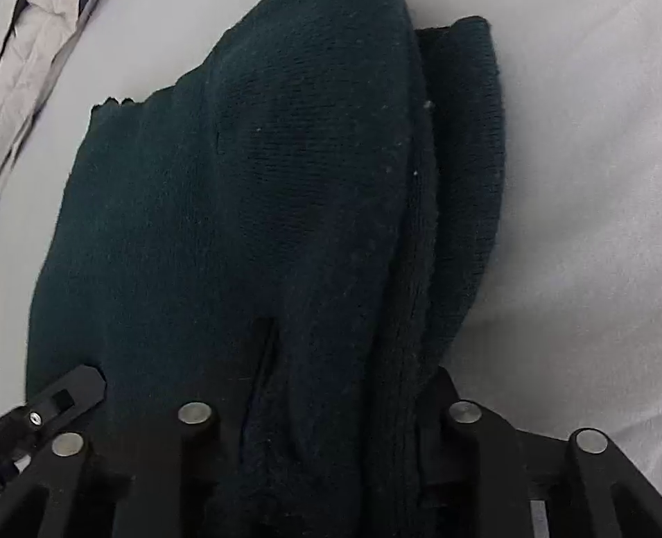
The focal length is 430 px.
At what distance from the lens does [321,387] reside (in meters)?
0.089

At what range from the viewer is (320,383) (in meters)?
0.089

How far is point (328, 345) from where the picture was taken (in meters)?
0.091

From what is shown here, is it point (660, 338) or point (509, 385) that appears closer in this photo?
point (660, 338)

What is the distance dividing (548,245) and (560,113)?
3.5cm

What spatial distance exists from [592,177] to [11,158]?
0.820 meters

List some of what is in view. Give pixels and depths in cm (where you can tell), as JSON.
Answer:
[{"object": "white bed sheet", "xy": [651, 123], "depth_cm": 8.0}, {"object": "sweater", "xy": [283, 206]}]

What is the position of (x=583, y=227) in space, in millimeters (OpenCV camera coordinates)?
(63, -9, 93)

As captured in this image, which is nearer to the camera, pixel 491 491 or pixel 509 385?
pixel 491 491

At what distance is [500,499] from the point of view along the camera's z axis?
0.059 m

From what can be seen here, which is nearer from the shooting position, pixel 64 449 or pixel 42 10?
pixel 64 449

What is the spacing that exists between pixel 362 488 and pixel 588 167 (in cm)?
9.3

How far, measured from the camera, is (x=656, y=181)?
80 millimetres

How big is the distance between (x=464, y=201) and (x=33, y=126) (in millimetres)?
677

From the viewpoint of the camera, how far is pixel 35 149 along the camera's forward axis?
442mm

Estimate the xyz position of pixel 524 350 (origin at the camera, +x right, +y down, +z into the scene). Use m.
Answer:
(0.049, 0.022, 0.101)

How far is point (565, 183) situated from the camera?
3.76 inches

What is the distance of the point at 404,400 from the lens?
0.291ft
